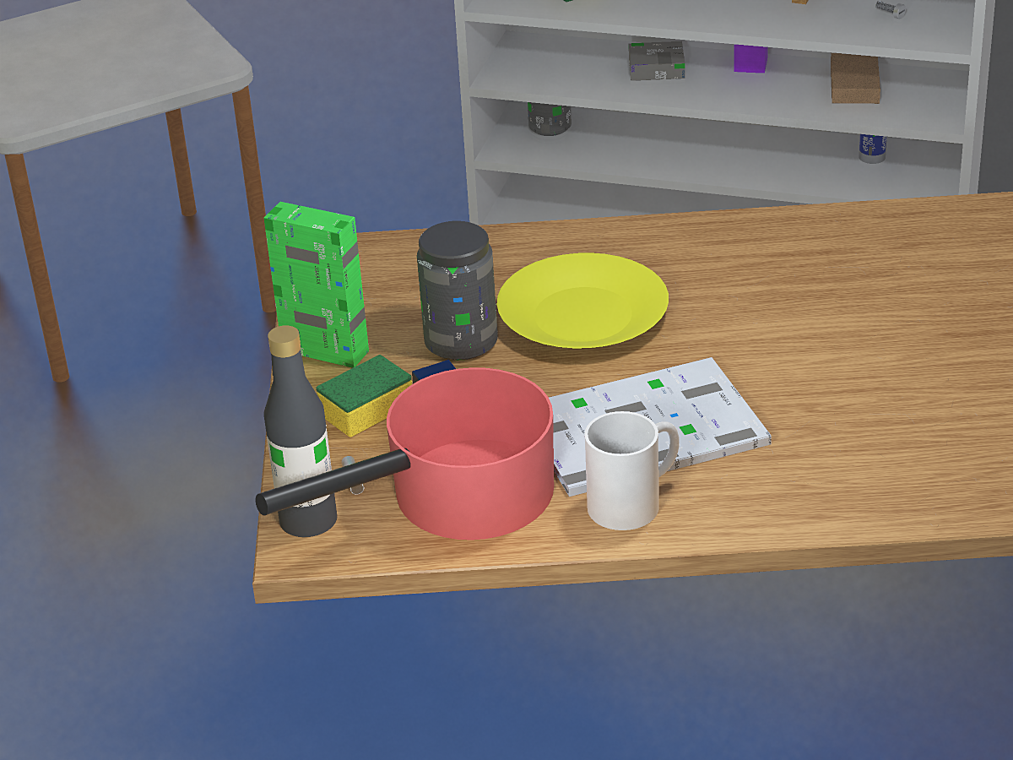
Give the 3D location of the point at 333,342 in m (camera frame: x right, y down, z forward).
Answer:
(-0.195, -0.042, 2.392)

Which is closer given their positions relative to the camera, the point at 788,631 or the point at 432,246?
the point at 432,246

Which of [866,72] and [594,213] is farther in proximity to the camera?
[594,213]

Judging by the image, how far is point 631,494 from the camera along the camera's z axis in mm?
2121

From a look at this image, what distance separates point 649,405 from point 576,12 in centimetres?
117.3

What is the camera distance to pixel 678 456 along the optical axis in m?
2.222

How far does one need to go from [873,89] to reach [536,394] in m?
1.293

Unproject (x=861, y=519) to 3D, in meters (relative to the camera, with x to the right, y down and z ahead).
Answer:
(0.359, 0.141, 2.142)

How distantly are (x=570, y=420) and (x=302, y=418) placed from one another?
1.102ft

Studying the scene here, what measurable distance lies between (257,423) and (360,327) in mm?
1038

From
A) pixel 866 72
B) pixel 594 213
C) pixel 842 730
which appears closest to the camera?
pixel 842 730

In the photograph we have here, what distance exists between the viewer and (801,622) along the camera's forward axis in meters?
2.954

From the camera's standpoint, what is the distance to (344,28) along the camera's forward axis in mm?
4535

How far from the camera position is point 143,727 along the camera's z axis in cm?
285.2

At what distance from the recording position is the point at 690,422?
226.9 cm

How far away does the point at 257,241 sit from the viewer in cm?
357.2

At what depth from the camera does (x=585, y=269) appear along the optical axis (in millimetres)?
2518
